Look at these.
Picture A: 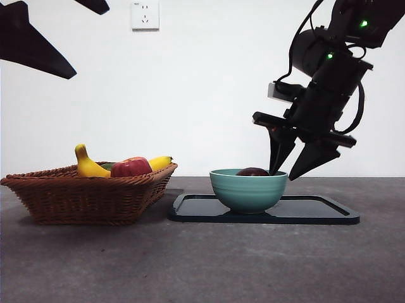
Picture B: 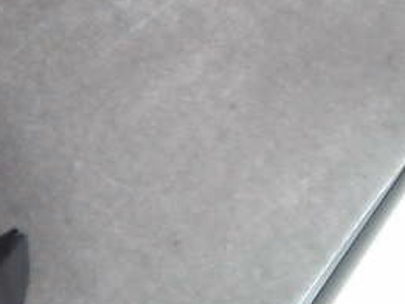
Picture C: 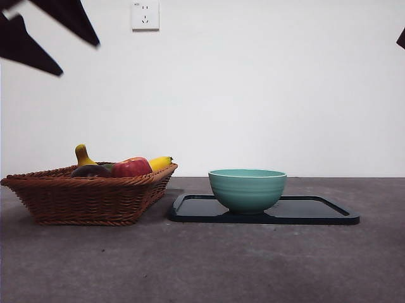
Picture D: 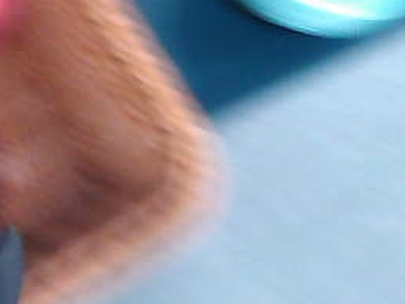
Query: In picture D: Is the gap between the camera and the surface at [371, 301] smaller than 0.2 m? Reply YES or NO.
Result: NO
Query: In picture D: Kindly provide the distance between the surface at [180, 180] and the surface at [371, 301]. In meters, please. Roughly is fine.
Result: About 0.13 m.
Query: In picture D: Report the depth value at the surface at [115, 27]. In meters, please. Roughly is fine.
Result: The surface at [115, 27] sits about 0.29 m away.
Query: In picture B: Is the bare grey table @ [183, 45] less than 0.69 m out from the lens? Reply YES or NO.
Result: YES
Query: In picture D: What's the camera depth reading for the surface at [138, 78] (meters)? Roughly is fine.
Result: I'd estimate 0.29 m.
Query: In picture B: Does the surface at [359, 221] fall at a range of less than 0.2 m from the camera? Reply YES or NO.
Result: NO
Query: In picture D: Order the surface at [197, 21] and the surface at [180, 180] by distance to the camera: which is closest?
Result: Closer: the surface at [180, 180]
